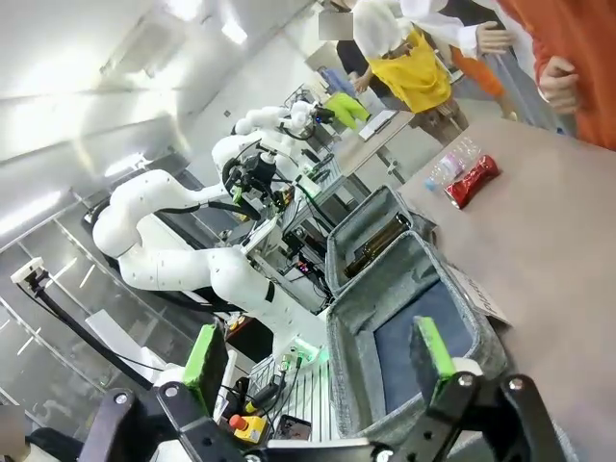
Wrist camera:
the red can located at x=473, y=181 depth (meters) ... 0.66
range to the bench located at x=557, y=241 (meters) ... 0.42
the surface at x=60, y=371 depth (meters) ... 2.37
